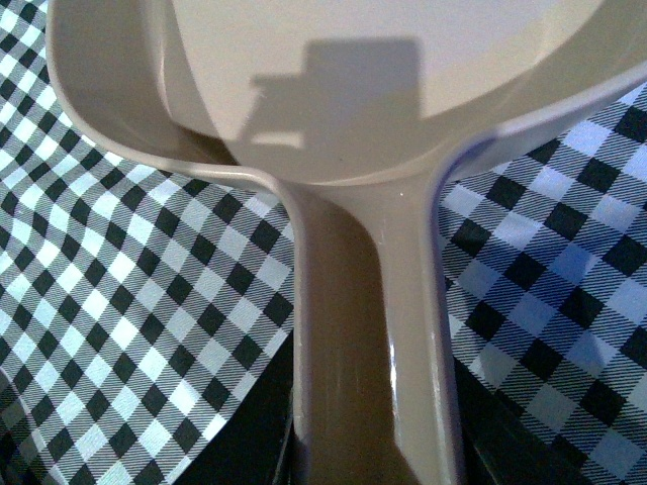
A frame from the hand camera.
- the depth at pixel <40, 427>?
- It's 177 millimetres away.
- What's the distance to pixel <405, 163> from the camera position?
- Pixel <405, 163> sits about 143 millimetres away.
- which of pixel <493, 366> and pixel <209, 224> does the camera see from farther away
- The farther one is pixel <209, 224>.
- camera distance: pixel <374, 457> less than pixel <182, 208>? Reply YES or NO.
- YES
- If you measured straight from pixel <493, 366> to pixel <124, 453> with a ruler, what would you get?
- Just about 147 millimetres.
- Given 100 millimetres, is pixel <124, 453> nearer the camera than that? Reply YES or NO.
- NO
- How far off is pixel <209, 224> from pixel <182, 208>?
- I'd say 15 millimetres.
